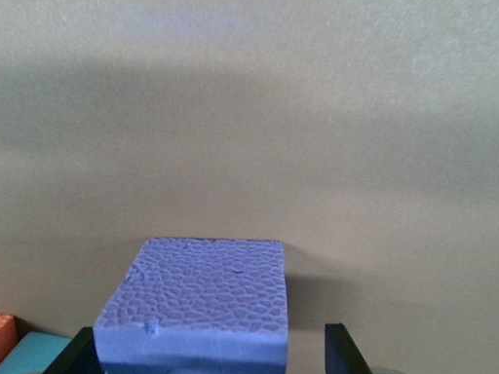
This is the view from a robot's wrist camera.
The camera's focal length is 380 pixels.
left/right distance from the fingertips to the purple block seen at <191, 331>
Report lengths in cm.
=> left by 0.4 centimetres
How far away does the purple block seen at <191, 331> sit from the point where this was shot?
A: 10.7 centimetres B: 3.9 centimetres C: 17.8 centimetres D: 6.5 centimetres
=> A
